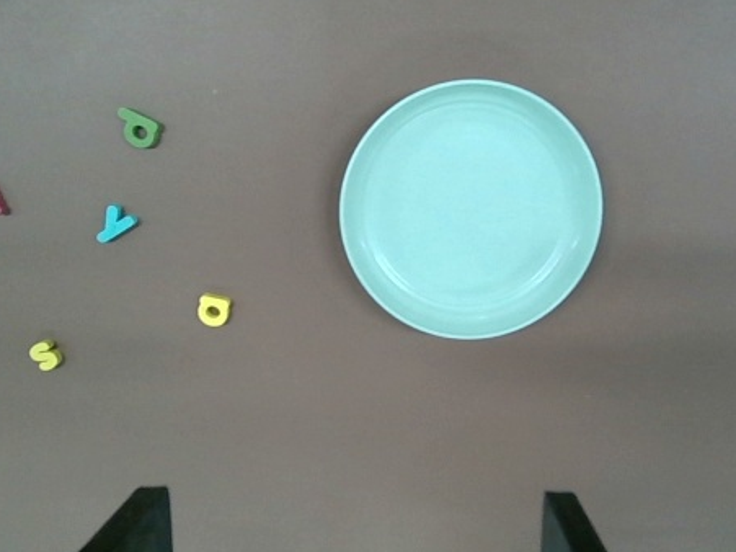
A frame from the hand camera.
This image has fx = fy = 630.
From the end effector's own viewpoint, up or down to point at the green plate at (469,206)?
Up.
Exercise: find the lateral displacement from the fingertips to the green plate.
Right 0.065 metres.
gripper pushed 0.5 metres where it points... still short of the green plate?
No.
